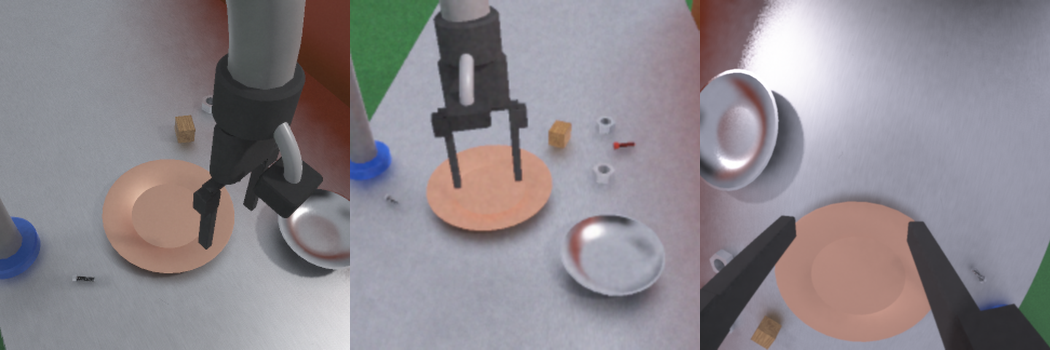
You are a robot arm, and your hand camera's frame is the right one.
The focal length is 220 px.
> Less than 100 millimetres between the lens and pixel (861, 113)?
no
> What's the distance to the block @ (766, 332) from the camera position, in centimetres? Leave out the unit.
23.2
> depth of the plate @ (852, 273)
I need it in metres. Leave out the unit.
0.250
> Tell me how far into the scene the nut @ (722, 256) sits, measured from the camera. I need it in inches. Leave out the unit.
9.3
